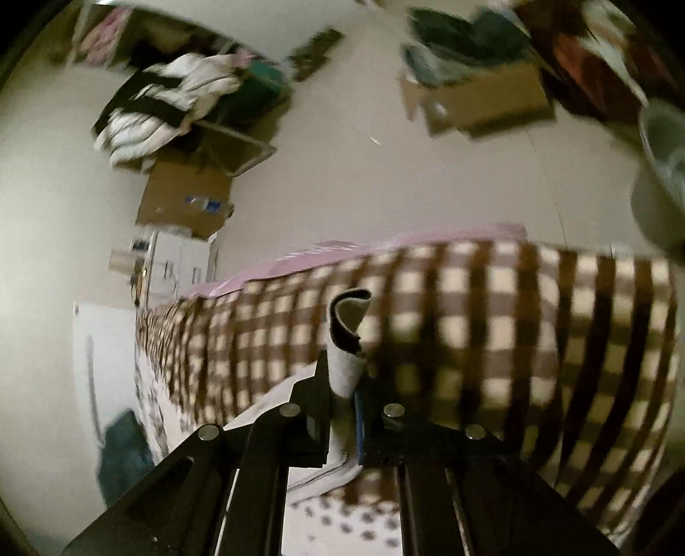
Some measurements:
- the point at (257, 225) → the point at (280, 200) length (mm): 202
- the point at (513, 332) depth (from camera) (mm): 95
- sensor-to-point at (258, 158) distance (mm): 1377
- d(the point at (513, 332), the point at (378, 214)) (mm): 712
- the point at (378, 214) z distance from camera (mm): 761
